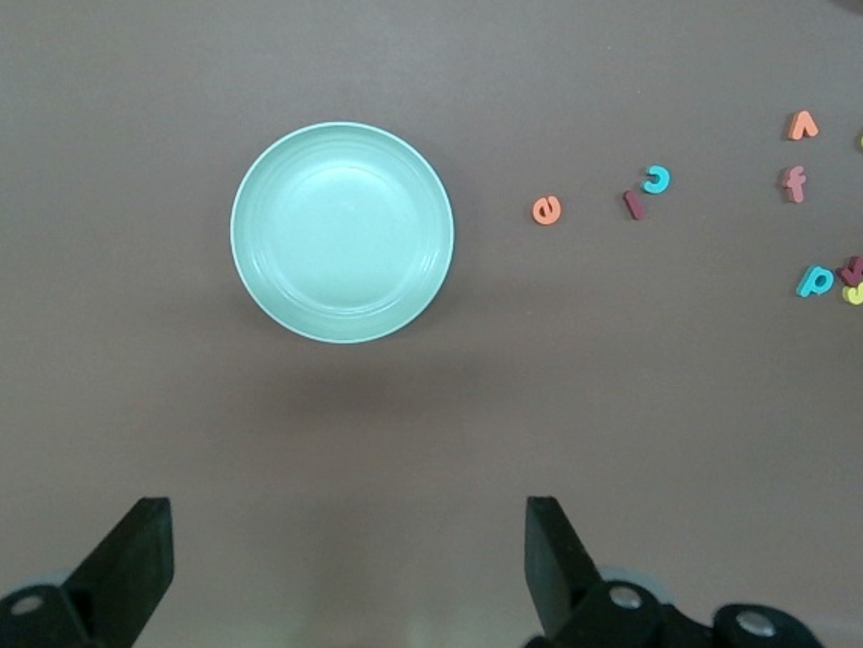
Only counting the approach direction, the green plate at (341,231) is forward of the fingertip plane by 39 cm.
The in-plane displacement between the gripper axis and the green plate amounts to 3 cm to the left and 8 cm up.
